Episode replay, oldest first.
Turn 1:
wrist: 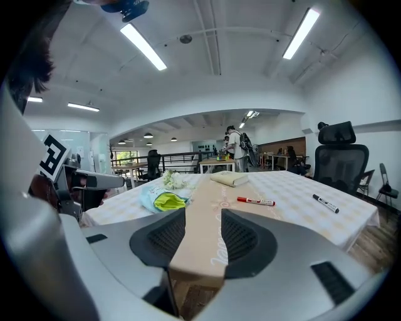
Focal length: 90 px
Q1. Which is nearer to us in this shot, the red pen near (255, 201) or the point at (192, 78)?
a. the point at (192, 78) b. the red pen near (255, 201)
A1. b

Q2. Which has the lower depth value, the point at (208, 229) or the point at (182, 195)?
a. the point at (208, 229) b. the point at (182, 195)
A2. a

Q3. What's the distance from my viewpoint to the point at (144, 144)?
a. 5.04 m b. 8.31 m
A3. a

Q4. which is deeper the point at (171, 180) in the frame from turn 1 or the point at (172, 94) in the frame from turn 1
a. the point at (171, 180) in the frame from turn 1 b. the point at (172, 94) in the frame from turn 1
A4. b

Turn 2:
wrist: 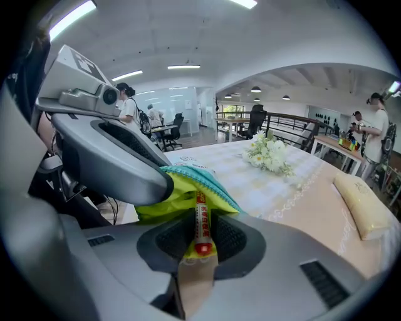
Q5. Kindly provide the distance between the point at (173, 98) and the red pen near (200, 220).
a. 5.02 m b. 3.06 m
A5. a

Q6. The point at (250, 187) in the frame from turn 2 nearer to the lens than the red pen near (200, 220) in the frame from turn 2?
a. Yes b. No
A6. b

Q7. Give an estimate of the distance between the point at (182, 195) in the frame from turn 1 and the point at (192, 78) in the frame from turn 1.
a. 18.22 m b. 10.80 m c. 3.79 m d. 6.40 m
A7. c

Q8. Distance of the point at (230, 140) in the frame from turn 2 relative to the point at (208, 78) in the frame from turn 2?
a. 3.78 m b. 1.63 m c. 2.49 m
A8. a

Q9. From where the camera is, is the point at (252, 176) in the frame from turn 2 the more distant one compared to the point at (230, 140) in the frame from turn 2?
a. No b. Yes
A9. a

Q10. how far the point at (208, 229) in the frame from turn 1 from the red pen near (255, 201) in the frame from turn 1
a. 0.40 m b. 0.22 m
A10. b

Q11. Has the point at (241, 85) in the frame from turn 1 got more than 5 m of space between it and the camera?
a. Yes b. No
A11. b

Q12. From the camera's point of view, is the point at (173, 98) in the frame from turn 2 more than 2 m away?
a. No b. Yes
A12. b

